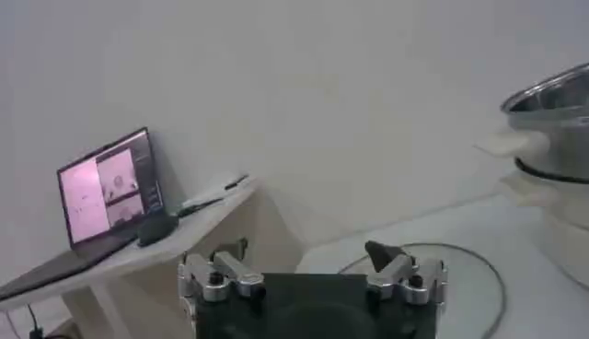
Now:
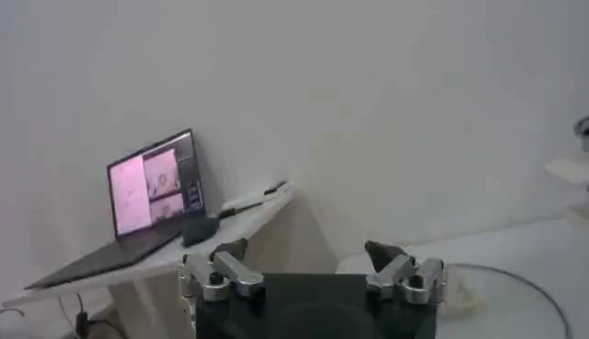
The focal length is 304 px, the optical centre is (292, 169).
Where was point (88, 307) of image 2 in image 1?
[42, 321]
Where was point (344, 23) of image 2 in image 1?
[296, 15]
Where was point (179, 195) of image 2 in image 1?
[138, 196]
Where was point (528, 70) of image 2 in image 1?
[467, 58]
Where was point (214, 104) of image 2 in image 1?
[169, 100]
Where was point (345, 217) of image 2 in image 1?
[307, 208]
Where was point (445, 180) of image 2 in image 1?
[399, 165]
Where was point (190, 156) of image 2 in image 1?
[148, 155]
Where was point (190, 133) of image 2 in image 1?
[145, 131]
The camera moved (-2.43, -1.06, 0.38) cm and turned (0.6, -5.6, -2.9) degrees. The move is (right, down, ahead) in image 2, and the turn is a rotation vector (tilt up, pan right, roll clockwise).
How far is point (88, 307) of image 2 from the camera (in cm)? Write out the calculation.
Match in image 1: (42, 321)
Lens distortion: small
Without the rotation = (42, 321) rotated by (-0.6, 5.6, 2.9) degrees = (80, 303)
Parallax in x = 80 − 88 = -8 px, too small to triangulate
Depth by eye ≈ 119.9 cm
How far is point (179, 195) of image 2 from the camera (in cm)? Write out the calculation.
Match in image 1: (138, 196)
Lens distortion: small
Without the rotation = (138, 196) rotated by (-0.6, 5.6, 2.9) degrees = (172, 191)
Parallax in x = 172 − 179 = -7 px, too small to triangulate
Depth by eye ≈ 87.3 cm
